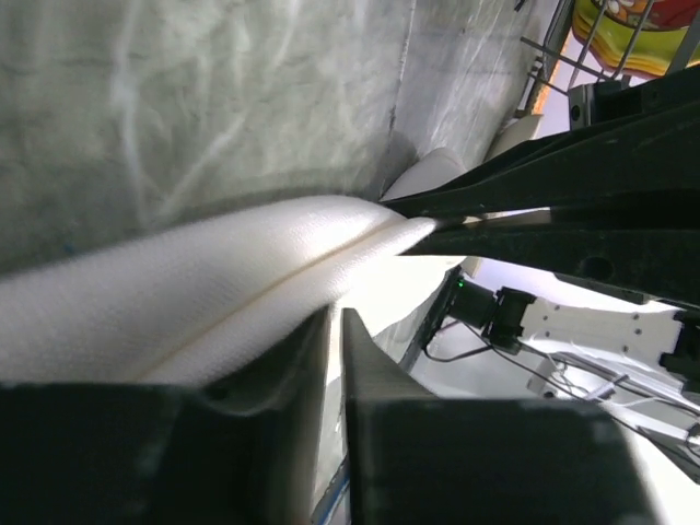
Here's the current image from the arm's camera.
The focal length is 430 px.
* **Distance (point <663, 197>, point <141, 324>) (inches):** 5
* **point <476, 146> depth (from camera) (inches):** 15
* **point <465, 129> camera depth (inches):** 12
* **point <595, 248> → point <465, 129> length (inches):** 8
